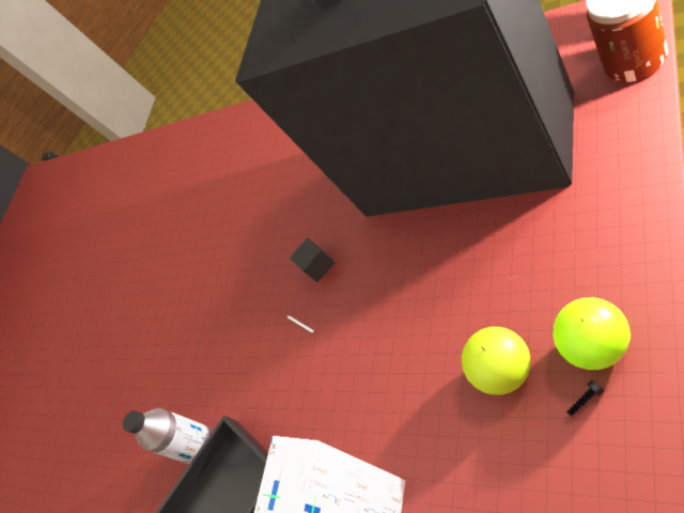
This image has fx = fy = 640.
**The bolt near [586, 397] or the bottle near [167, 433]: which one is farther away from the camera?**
The bottle

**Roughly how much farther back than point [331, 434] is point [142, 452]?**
17.5 cm

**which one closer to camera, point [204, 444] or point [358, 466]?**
Point [358, 466]

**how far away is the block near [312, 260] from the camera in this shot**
101.2 cm

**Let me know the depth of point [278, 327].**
104.4 cm

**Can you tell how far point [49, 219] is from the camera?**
162.0 cm

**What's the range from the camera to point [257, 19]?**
85.4 cm

